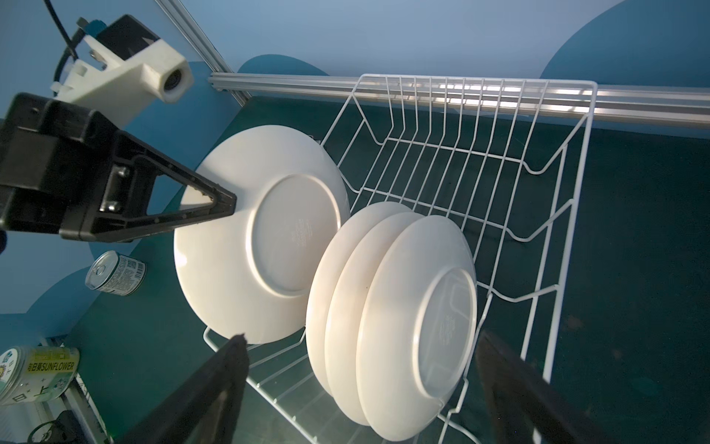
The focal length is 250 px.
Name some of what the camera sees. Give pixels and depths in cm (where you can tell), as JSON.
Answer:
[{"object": "tin can", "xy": [115, 273], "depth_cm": 50.4}, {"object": "sunflower-label tub", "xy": [34, 369]}, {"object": "round cream plate", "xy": [246, 238], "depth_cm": 19.9}]

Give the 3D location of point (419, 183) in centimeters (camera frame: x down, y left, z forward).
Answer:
(-3.0, -10.7, 42.8)

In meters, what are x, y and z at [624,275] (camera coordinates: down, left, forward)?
(0.082, -0.314, 0.293)

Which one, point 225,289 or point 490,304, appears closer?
point 225,289

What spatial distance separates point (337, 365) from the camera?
0.641ft

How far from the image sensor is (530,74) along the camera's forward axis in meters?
0.380

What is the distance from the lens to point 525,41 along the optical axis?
0.350 meters

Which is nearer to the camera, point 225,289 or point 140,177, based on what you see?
point 140,177

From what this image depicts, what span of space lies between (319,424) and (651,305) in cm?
40.3

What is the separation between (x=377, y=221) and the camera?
243mm

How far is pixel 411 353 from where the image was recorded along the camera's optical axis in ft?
0.653

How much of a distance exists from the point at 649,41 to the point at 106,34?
1.747 ft

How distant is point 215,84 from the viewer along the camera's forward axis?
72.4 cm

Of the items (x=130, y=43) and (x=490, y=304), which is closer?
(x=130, y=43)

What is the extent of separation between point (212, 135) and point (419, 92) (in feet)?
2.113

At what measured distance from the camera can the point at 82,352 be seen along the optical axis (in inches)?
19.89

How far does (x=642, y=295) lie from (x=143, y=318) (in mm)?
787

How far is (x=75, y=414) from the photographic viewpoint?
17.47 inches
